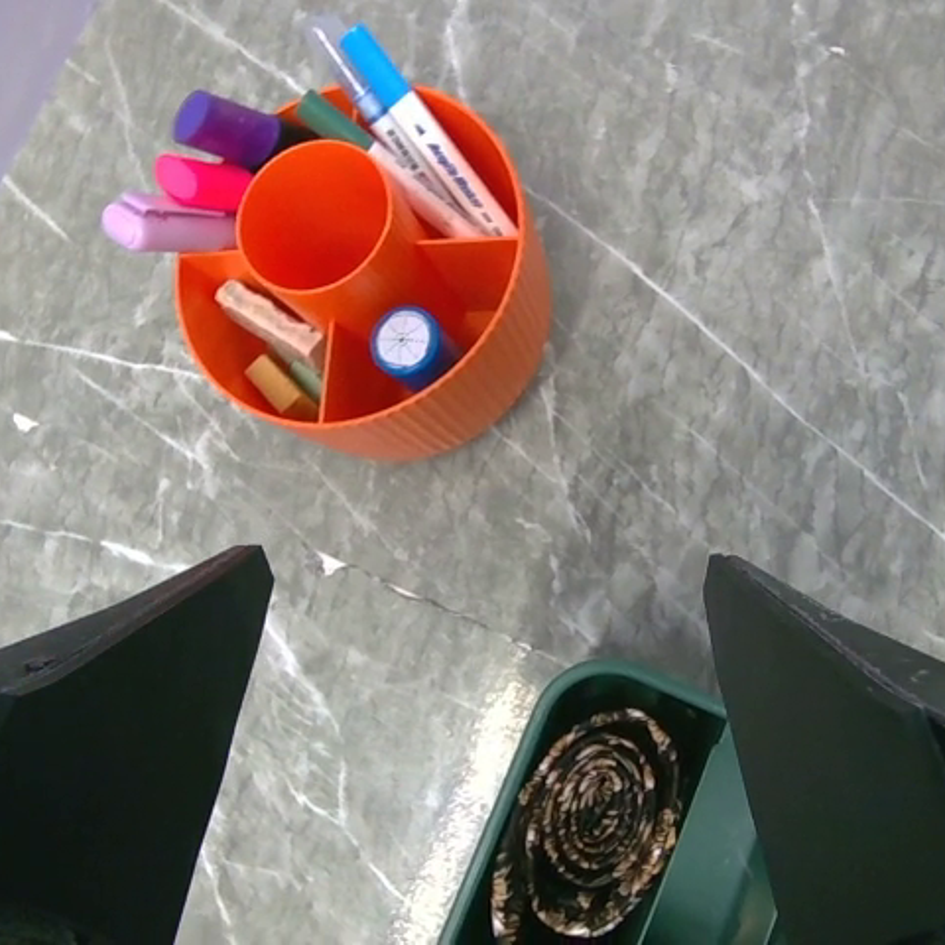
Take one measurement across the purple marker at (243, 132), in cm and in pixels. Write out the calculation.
True size ≈ 2.1 cm
Edge pixels: (233, 161), (252, 109)
Size in the image = √((252 − 233)² + (161 − 109)²) = 55 px
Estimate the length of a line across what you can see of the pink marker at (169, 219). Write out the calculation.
True size ≈ 1.9 cm
Edge pixels: (169, 199), (169, 251)
Size in the image = 251 − 199 = 52 px
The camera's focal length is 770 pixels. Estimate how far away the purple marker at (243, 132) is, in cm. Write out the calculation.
Depth = focal length × true size / size in the image = 770 × 2.1 / 55 = 29.4 cm
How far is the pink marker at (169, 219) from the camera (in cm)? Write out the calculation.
Depth = focal length × true size / size in the image = 770 × 1.9 / 52 = 28.1 cm
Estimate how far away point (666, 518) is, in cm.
36.3
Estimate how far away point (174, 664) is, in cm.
10.9
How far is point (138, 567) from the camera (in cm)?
39.8
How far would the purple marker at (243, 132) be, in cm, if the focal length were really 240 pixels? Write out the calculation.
Depth = focal length × true size / size in the image = 240 × 2.1 / 55 = 9.2 cm
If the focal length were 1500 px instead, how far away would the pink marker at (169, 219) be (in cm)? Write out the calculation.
Depth = focal length × true size / size in the image = 1500 × 1.9 / 52 = 54.8 cm
